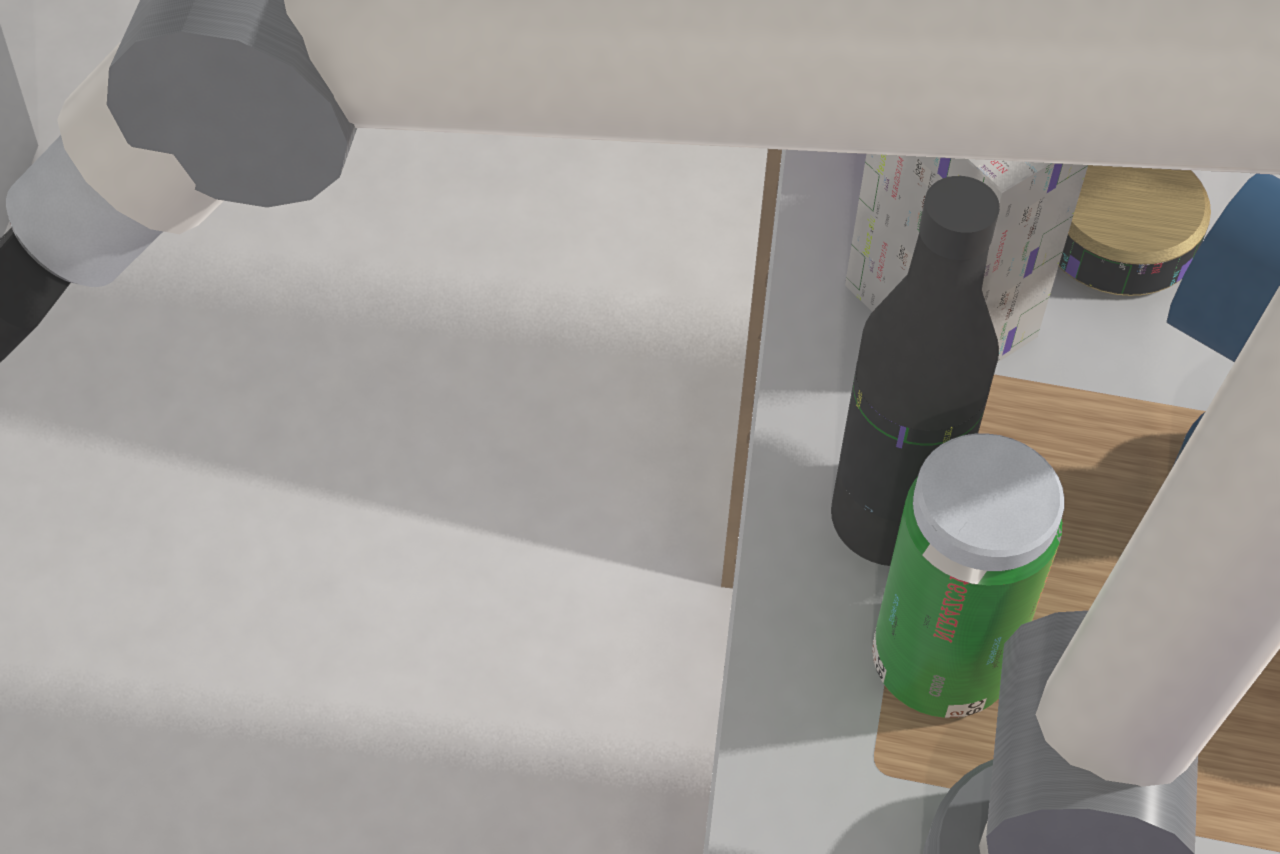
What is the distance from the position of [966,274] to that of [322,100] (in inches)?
12.41

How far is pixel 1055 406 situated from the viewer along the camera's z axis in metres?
1.06

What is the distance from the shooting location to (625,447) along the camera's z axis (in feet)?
6.95

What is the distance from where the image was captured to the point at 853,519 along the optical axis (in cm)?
99.2

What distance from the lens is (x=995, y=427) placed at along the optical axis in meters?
1.06

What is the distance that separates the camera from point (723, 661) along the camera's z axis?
6.493 feet

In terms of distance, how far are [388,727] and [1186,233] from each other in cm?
106.1

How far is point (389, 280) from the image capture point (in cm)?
223.3

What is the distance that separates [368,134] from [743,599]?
4.797 feet

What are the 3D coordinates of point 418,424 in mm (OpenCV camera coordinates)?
(-226, -3, 2127)

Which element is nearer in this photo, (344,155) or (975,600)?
(344,155)

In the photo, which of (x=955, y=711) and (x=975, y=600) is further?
(x=955, y=711)

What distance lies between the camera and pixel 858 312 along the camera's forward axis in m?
1.10

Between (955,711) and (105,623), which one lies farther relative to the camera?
(105,623)

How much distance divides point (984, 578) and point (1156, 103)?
1.223 ft

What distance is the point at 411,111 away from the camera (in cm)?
63.2

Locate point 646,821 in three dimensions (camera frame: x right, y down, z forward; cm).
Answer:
(0.6, 35.6, 188.4)
